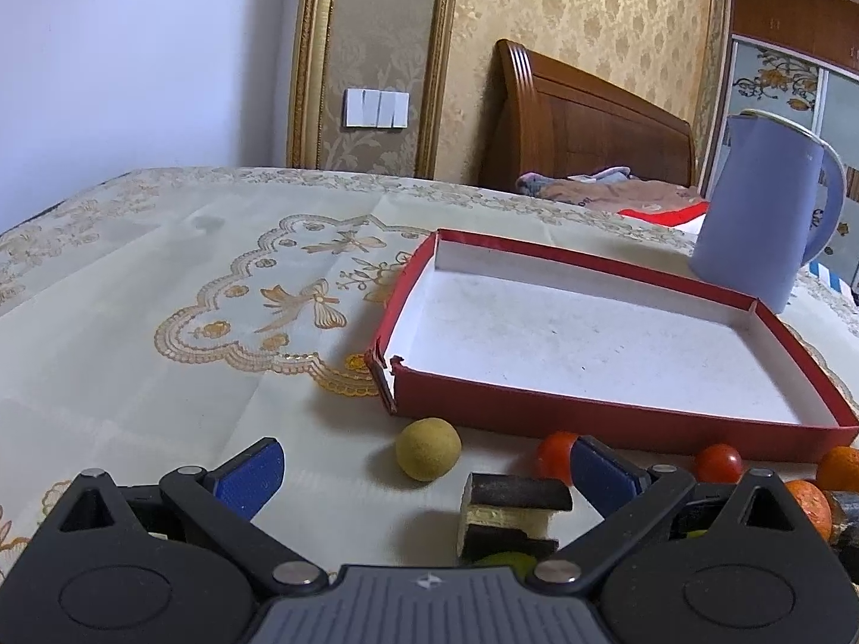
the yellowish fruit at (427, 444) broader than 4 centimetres no
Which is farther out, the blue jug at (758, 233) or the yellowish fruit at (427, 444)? the blue jug
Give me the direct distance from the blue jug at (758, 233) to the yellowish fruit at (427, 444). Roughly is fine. 48 centimetres
